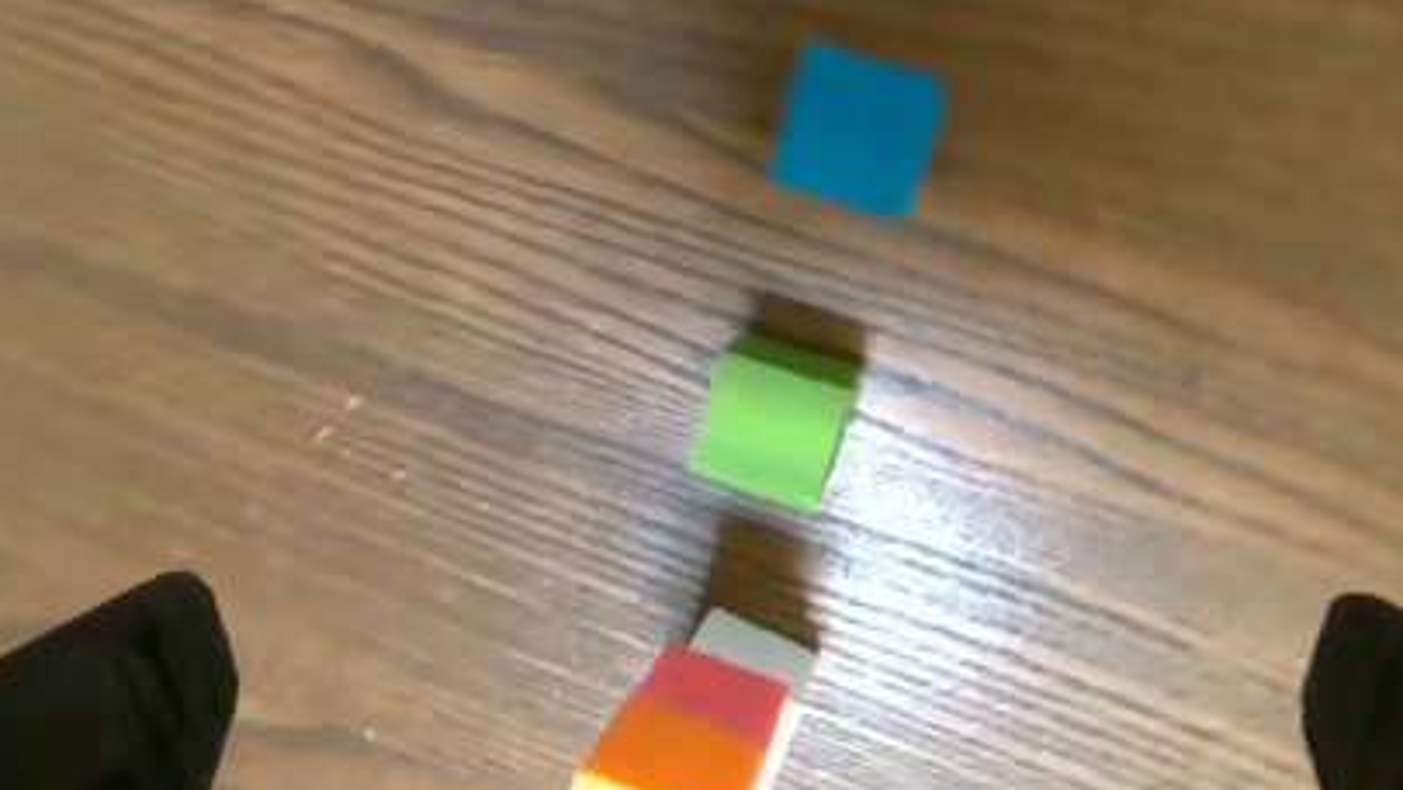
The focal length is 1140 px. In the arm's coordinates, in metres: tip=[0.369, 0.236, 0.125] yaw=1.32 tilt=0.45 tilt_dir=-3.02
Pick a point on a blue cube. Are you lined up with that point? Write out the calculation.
Blue cube: pixel (860, 123)
Spot straight below the gripper: (884, 396)
Offset right in the picture ≈ -0.004 m
Offset up in the picture ≈ 0.055 m
Picture right, in the arm's axes = (cos(yaw), sin(yaw)) = (cos(1.32), sin(1.32)) = (0.248, 0.969)
Picture up, in the arm's axes = (-sin(yaw), cos(yaw)) = (-0.969, 0.248)
Move = offset right × picture right + offset up × picture up = -0.004 × (0.248, 0.969) + 0.055 × (-0.969, 0.248) = (-0.054, 0.010) m
New position = tip + move = (0.369, 0.236) + (-0.054, 0.010) = (0.315, 0.246) m
Length of the move = √((-0.054)² + 0.010²) = 0.055 m
Lined up (within 0.02 m)? 0.055 ≥ 0.02, so no
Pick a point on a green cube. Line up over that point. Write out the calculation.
Green cube: pixel (784, 386)
Spot straight below the gripper: (884, 396)
Offset right in the picture ≈ -0.017 m
Offset up in the picture ≈ 0.005 m
Picture right, in the arm's axes = (cos(yaw), sin(yaw)) = (cos(1.32), sin(1.32)) = (0.248, 0.969)
Picture up, in the arm's axes = (-sin(yaw), cos(yaw)) = (-0.969, 0.248)
Move = offset right × picture right + offset up × picture up = -0.017 × (0.248, 0.969) + 0.005 × (-0.969, 0.248) = (-0.009, -0.015) m
New position = tip + move = (0.369, 0.236) + (-0.009, -0.015) = (0.360, 0.221) m
Length of the move = √((-0.009)² + (-0.015)²) = 0.017 m
Already lined up (within 0.02 m)? 0.017 < 0.02, so yes
